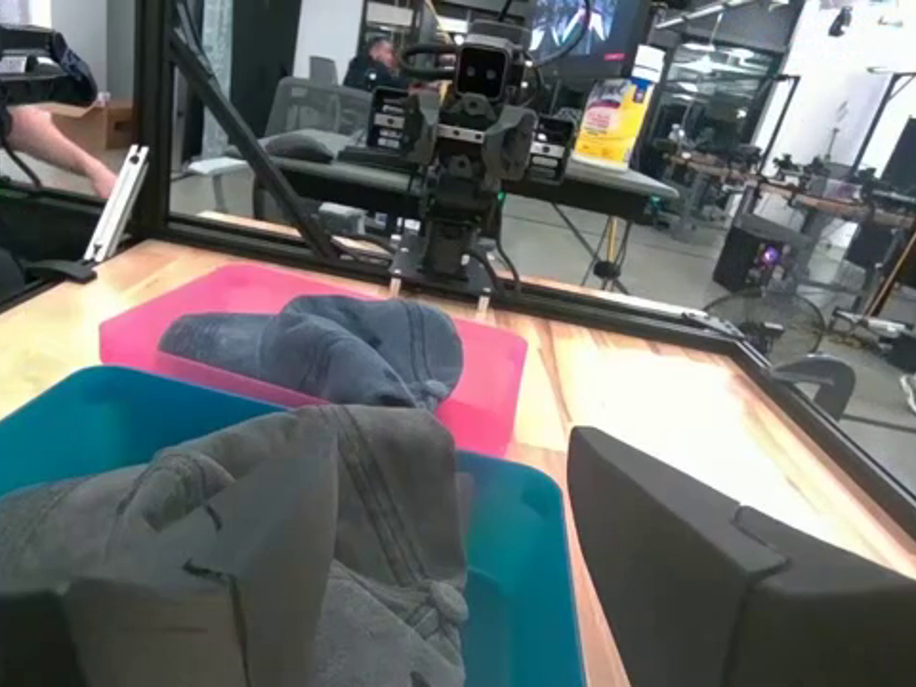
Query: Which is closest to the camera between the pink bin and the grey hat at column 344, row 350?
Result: grey hat
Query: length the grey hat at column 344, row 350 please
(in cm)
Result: 19.0
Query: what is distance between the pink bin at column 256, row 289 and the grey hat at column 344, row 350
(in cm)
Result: 17.7
